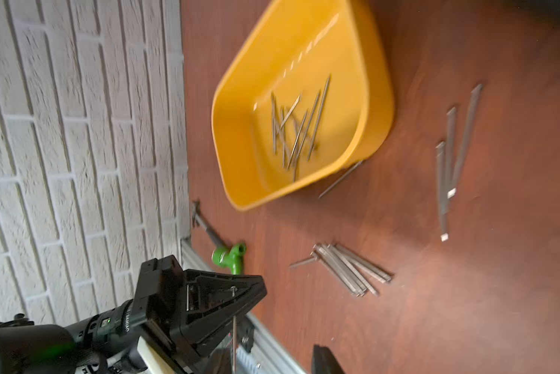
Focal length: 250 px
How far in front of the end effector tip, along its axis, is the green tap fitting?
Answer: 35.2 centimetres
need to line the fingers up with the green tap fitting, which way, left or right?
Answer: left
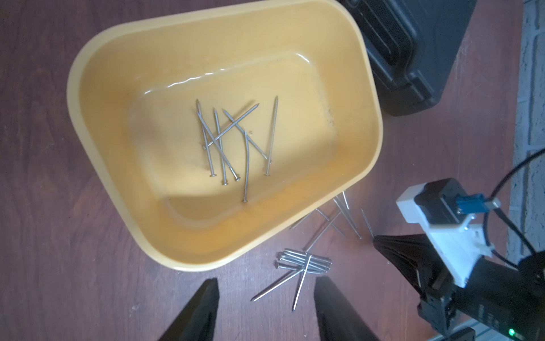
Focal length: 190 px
How far in front of the end effector tip, along its axis, is the nail at (x=277, y=96)?
Answer: 17.6 centimetres
need to line the fingers up with the nail at (x=277, y=96), which way, left or right?
Answer: right
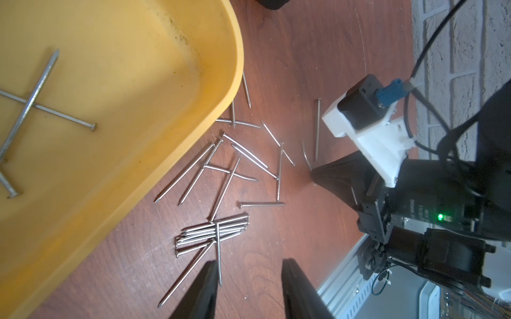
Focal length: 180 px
How far in front of the end effector tip, along its axis, is the nail at (x=171, y=185)?
Answer: 8.0 centimetres
need to line the fingers up with the shallow yellow plastic storage box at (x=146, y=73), which way, left or right?
Answer: left
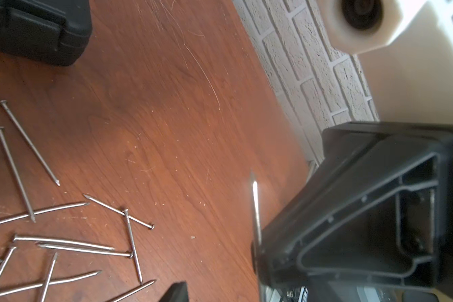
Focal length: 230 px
How far in front of the end effector tip, along its axis, is the nail at (x=3, y=103)?
Answer: 11.9 centimetres
need to line the fingers up with the nail at (x=3, y=103), which way, left or right?
Answer: left
